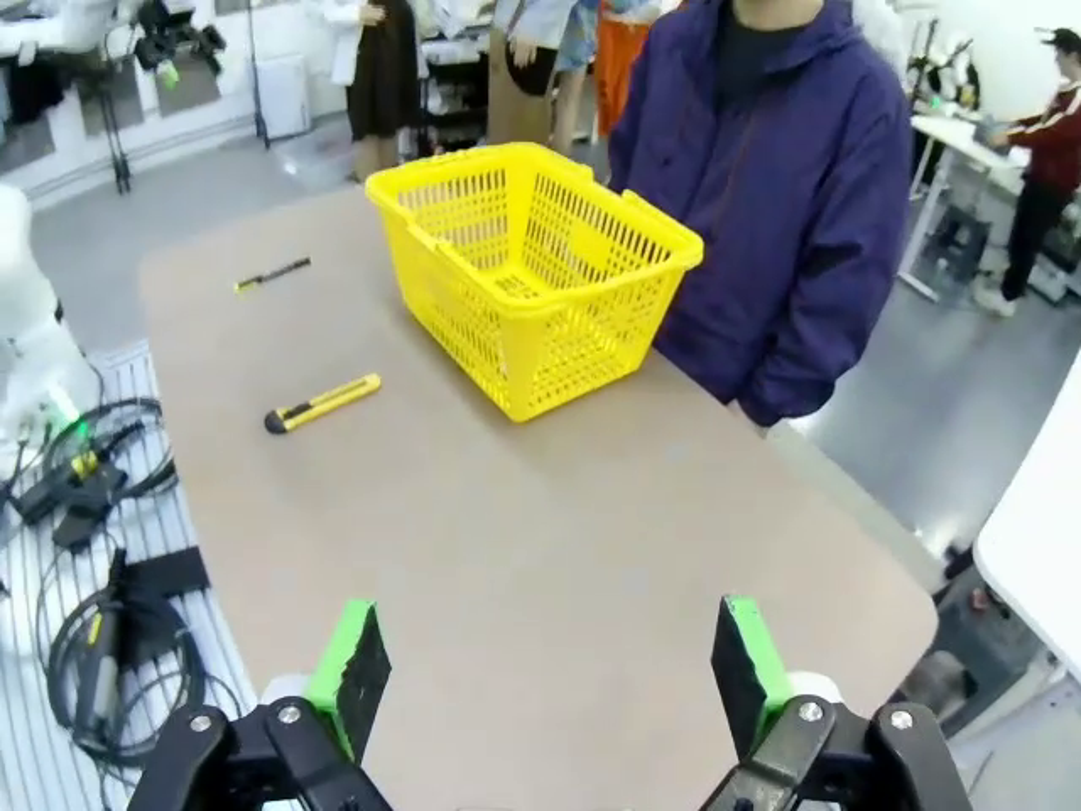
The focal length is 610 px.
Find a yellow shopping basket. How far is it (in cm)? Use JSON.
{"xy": [537, 240], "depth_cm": 84.4}
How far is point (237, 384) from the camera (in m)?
0.701
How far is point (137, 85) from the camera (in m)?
2.927
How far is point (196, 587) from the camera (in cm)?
64.3
